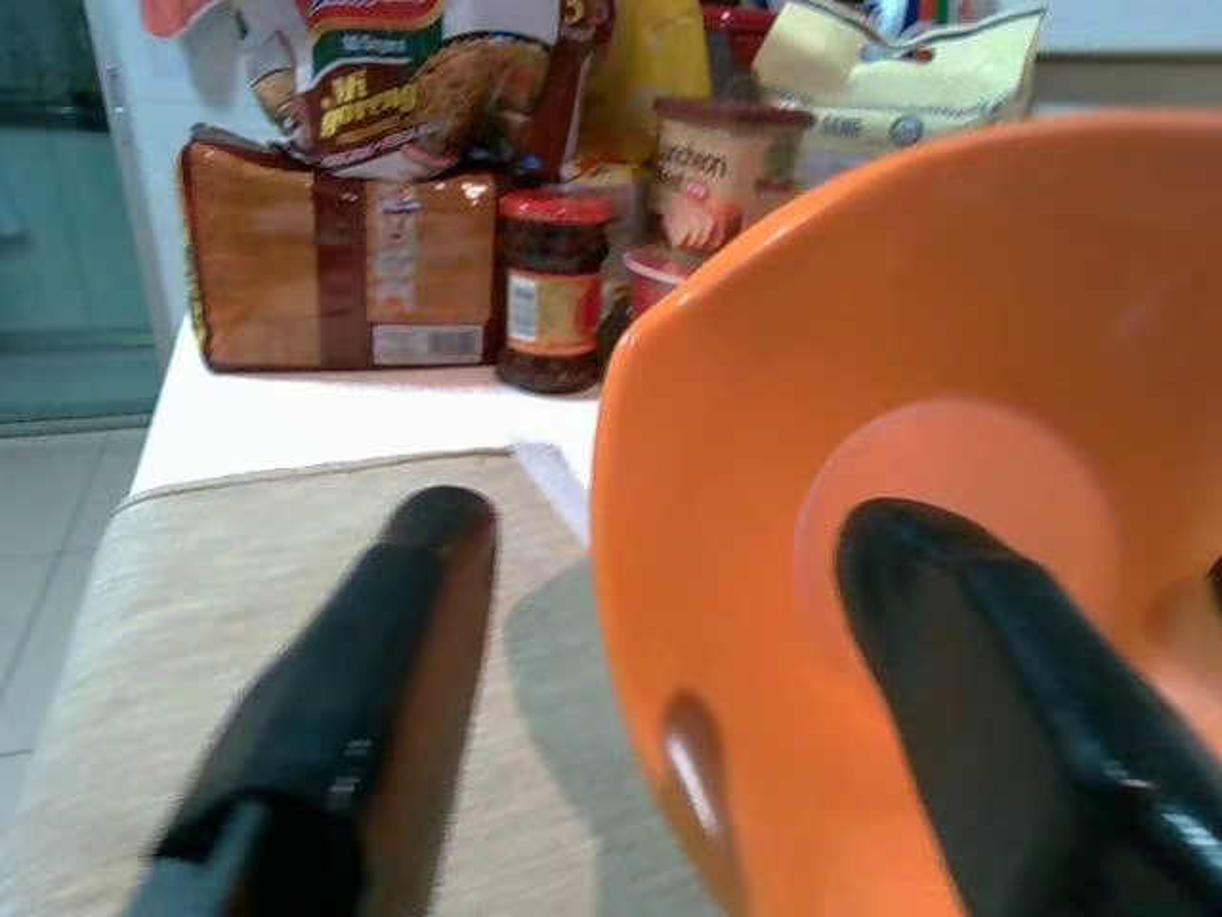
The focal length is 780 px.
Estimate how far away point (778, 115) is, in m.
0.38
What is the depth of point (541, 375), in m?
0.45
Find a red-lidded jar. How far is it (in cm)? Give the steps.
Position in the image: (554, 230)
Endpoints: (507, 290), (601, 291)
Size in pixels = sqrt((601 - 507)^2 + (291 - 290)^2) = 94 px
Actual size: about 5.3 cm
Depth = focal length * actual size / size in pixels = 780 * 5.3 / 94 = 44.0 cm
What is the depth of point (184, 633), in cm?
25.0
